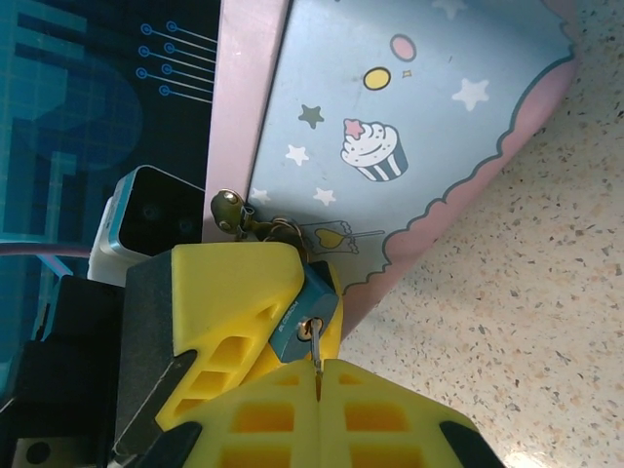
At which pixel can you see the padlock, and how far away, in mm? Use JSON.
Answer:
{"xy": [308, 310], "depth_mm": 105}

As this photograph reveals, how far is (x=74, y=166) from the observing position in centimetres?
61.1

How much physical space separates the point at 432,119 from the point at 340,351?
9.71 inches

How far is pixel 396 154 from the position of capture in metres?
0.095

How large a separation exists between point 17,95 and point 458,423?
0.728 meters

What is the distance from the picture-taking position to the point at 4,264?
1.897 feet

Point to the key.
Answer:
(317,353)

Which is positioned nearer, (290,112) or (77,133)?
(290,112)

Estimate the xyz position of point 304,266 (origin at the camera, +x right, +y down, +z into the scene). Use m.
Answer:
(-0.003, 0.009, 0.114)

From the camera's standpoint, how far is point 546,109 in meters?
0.078

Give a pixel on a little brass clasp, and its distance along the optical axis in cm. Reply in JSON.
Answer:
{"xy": [229, 207], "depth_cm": 12.3}

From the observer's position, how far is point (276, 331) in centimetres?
10.9

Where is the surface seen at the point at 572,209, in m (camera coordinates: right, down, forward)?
(0.115, -0.013, 0.167)

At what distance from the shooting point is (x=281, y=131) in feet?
0.321

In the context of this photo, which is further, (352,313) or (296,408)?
(352,313)

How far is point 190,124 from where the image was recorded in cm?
69.5

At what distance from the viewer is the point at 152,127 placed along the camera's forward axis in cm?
66.3

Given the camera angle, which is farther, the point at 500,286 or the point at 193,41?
the point at 193,41

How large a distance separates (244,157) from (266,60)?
0.029m

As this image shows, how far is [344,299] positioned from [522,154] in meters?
0.122
